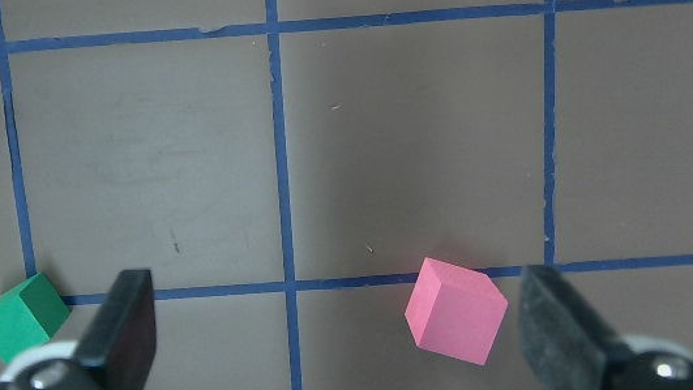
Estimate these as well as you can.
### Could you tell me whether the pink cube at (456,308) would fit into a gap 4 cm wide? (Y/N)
N

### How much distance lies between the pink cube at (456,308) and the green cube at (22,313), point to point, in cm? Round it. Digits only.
36

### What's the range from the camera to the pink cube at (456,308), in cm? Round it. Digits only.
50

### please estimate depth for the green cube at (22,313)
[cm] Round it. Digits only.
52

